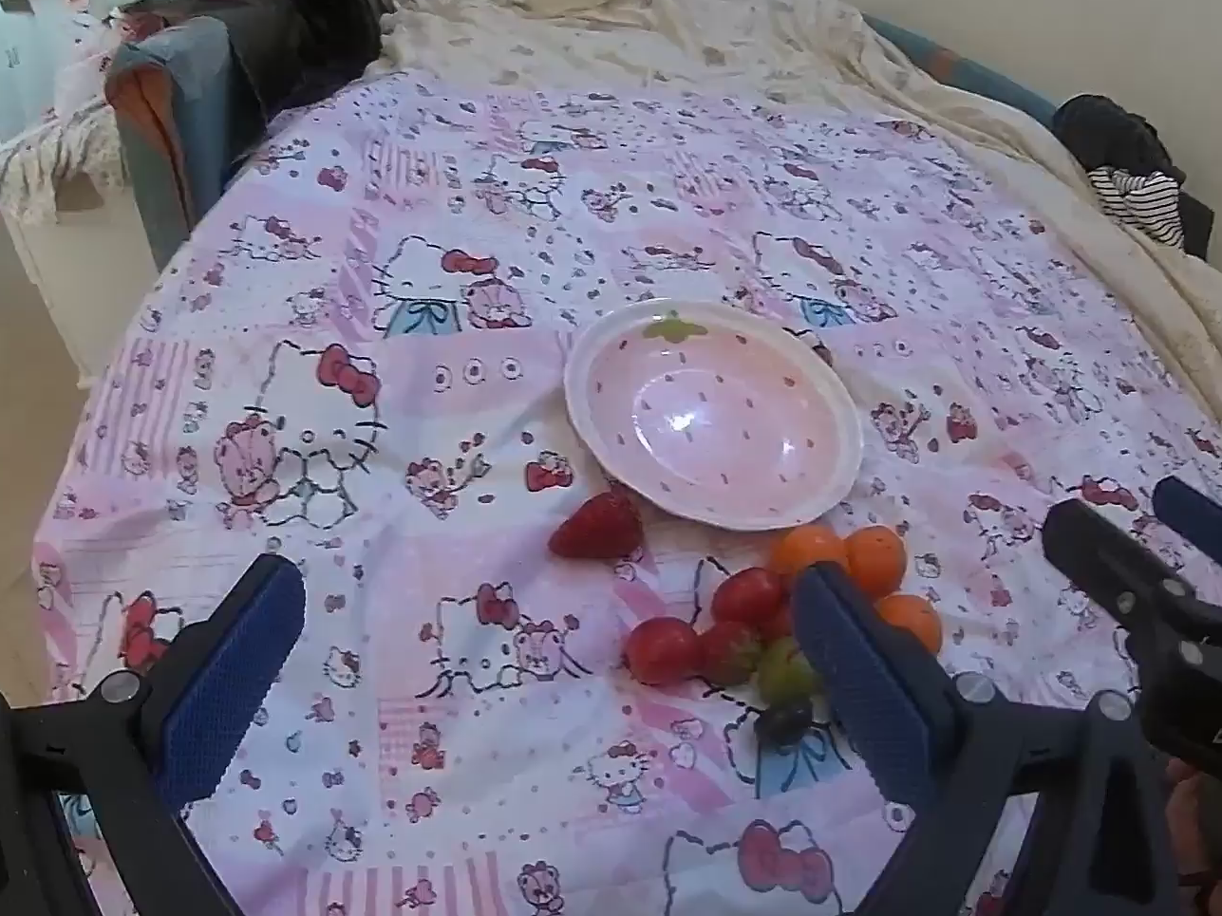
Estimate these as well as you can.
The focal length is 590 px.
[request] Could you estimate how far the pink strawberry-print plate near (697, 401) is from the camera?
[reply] Close to 0.391 metres.
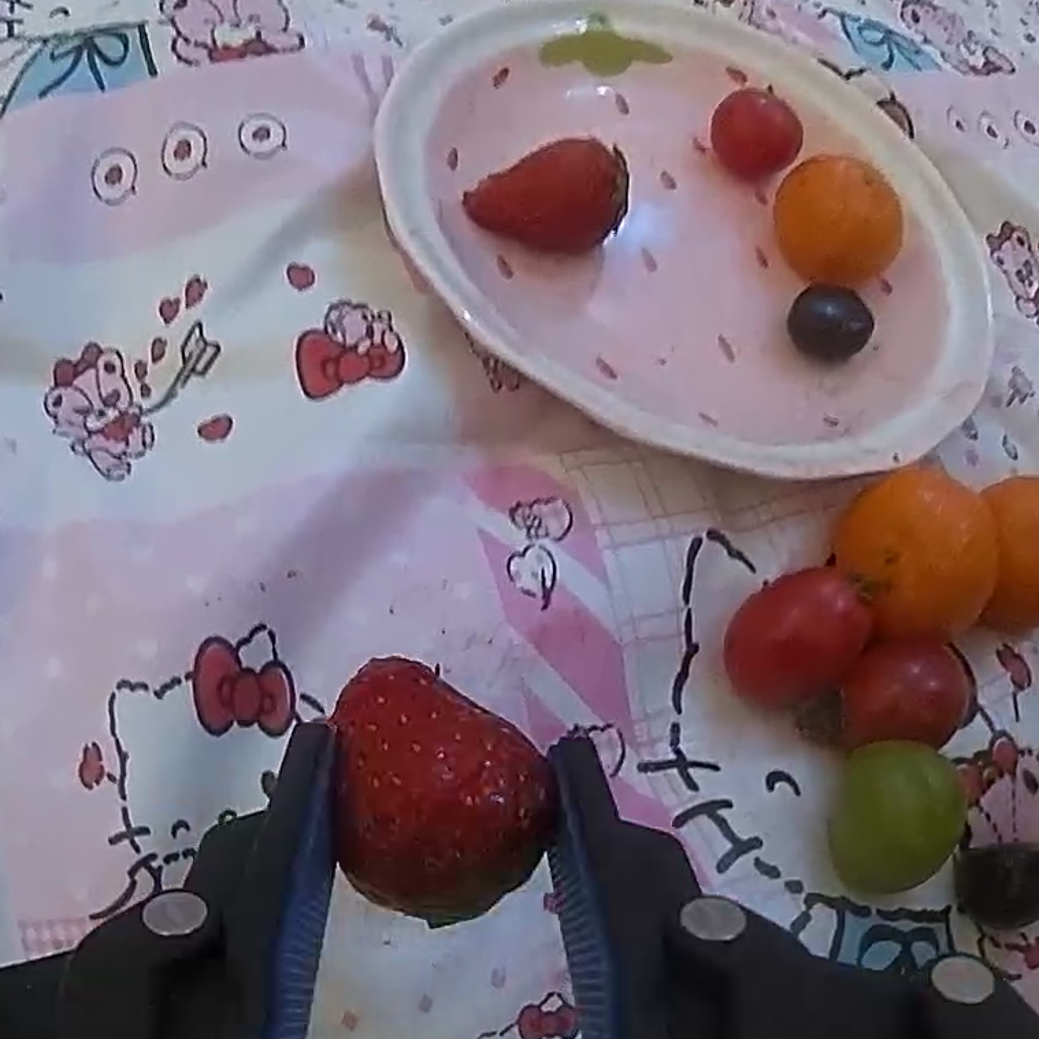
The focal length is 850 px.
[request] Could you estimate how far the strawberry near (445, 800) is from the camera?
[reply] Close to 0.101 metres.
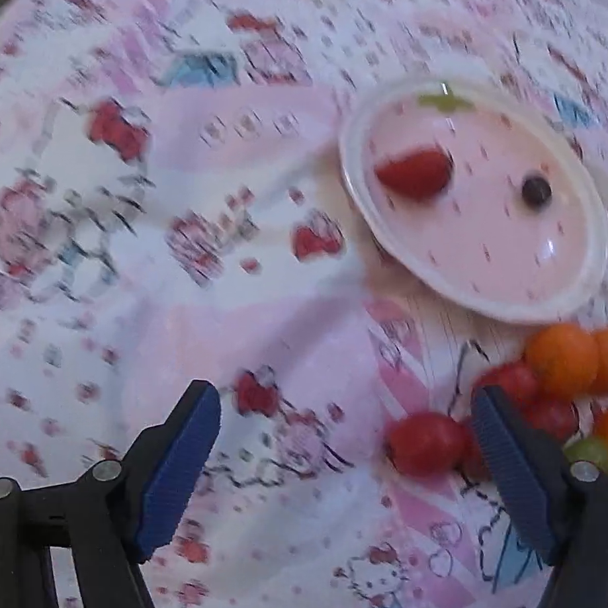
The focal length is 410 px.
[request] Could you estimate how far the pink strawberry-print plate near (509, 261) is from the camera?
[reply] Close to 0.249 metres.
